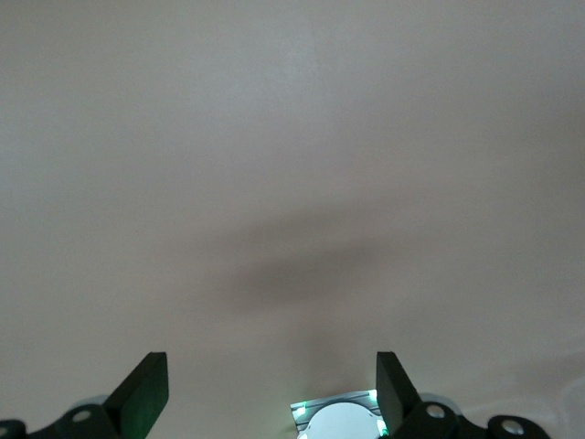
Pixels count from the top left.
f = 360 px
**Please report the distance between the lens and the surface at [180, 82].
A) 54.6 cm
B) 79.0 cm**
A) 54.6 cm

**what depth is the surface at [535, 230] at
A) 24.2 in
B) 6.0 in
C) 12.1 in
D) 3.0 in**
A) 24.2 in

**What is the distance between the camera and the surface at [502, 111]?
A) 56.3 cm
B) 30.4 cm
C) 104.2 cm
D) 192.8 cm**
A) 56.3 cm

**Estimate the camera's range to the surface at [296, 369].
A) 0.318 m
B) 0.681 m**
B) 0.681 m

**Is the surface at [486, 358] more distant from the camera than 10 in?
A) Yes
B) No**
A) Yes

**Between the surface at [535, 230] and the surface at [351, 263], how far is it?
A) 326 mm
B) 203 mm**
A) 326 mm

